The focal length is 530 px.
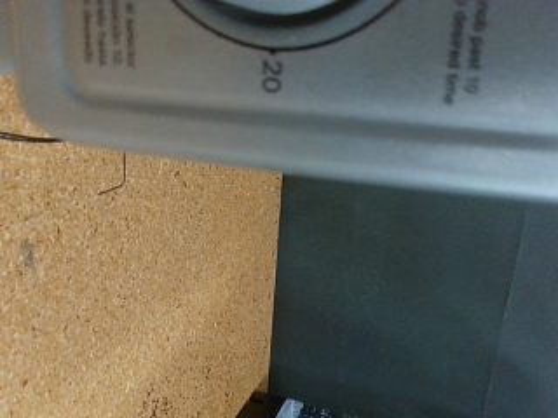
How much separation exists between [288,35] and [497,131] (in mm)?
30

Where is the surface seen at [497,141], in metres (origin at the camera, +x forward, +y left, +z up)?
(0.069, -0.027, 0.008)

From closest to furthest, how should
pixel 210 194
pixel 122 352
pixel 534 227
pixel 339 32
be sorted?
pixel 339 32 → pixel 122 352 → pixel 210 194 → pixel 534 227

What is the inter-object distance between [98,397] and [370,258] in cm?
26.1

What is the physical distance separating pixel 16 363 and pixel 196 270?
5.48 inches

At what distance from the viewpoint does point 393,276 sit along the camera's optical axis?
0.448 metres

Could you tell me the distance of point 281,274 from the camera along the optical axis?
485mm

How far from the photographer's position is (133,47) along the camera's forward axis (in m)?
0.076

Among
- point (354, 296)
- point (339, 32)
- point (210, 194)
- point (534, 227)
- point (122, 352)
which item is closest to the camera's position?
point (339, 32)

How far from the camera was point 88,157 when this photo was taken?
0.215 metres

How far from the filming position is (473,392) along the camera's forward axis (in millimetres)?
453

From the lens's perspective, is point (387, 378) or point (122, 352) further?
point (387, 378)

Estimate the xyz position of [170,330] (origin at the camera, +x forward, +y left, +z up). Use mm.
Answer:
(304, 67, -70)

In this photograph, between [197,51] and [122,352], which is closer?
[197,51]

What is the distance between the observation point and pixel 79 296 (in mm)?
223

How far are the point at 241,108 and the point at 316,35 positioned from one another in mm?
14

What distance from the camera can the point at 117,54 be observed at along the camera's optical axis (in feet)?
0.252

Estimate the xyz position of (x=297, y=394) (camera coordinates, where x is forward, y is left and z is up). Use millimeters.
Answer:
(513, -10, -180)

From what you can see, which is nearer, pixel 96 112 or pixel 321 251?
pixel 96 112

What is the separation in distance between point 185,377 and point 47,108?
28.1cm

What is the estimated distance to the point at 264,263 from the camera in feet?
1.478

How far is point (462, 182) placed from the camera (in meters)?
0.071

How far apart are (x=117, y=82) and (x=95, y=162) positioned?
152 millimetres
